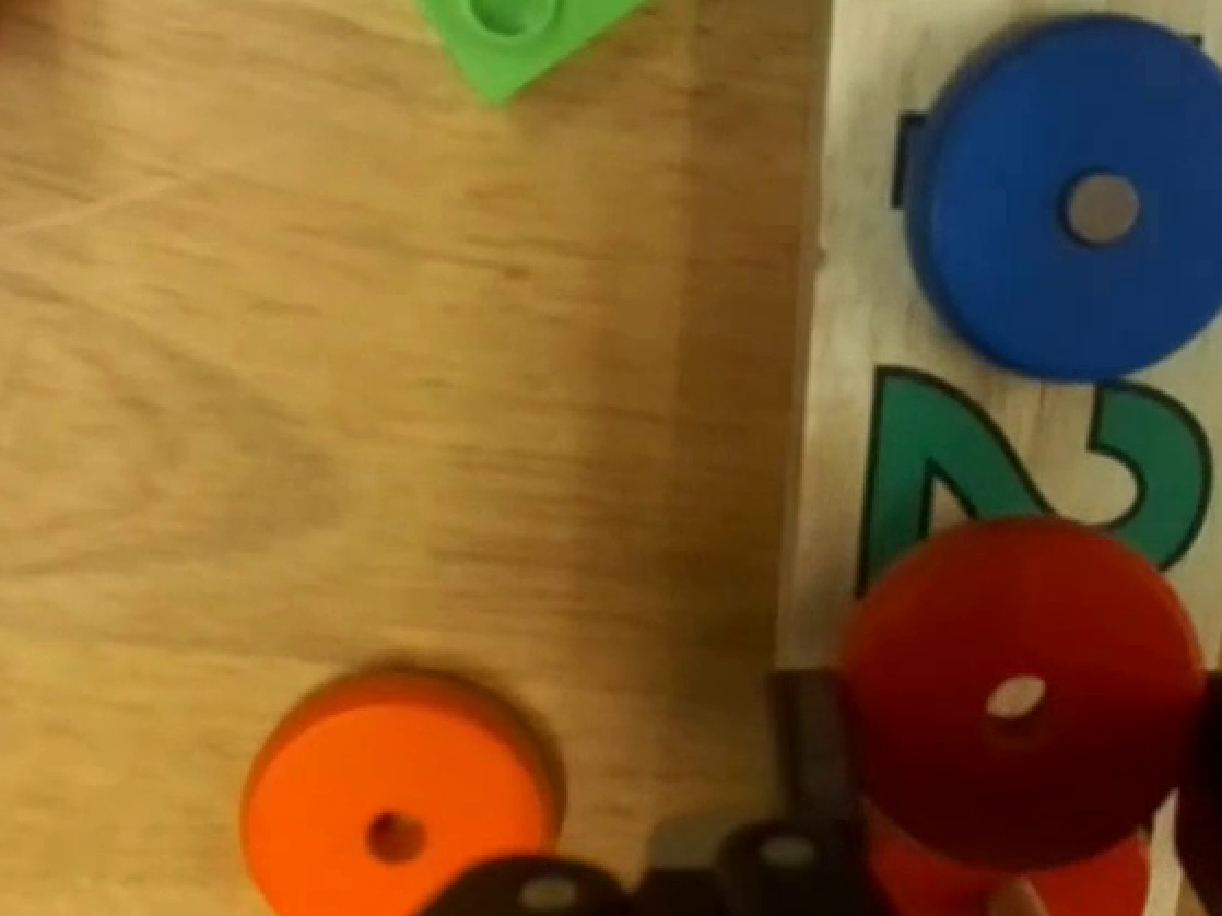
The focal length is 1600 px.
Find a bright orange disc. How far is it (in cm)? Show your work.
Pixel: (374, 777)
Edge pixels: (249, 874), (529, 717)
Span in the image = √((529 - 249)² + (874 - 717)²) = 321 px
Real span ≈ 3.9 cm
Distance from the camera = focal length · real span / span in the image = 1600 · 3.9 / 321 = 19.4 cm
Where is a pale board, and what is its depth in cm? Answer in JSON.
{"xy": [871, 276], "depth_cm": 17.6}
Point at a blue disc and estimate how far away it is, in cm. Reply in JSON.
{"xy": [1054, 283], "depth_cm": 16.8}
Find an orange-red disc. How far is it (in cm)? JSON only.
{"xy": [1111, 895], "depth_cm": 19.1}
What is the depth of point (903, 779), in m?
0.162
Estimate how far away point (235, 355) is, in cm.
18.3
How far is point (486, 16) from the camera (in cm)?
15.5
